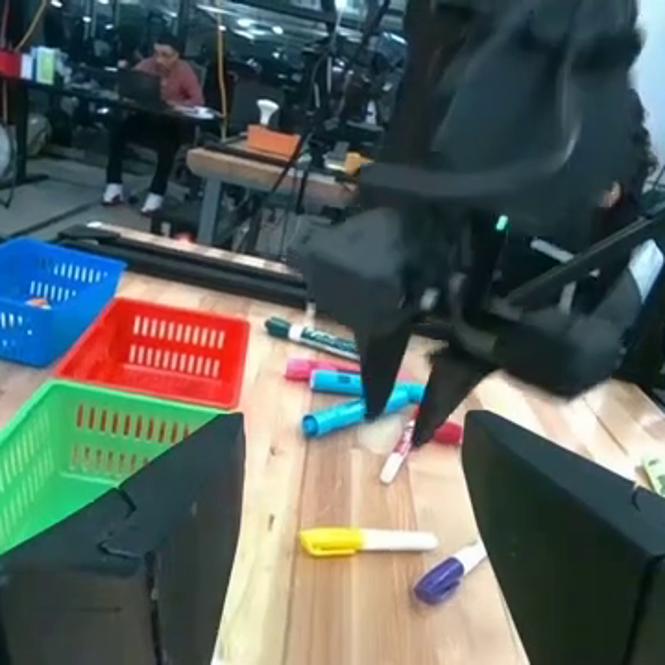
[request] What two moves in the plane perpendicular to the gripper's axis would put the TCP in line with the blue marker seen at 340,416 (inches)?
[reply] 0.7 in right, then 6.5 in down
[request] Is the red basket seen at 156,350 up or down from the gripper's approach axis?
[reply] Down
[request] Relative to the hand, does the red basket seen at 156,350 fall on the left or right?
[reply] Left
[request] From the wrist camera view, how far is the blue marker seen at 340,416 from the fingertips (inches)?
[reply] 14.6 in
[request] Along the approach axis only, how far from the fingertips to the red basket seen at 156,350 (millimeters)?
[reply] 376 mm
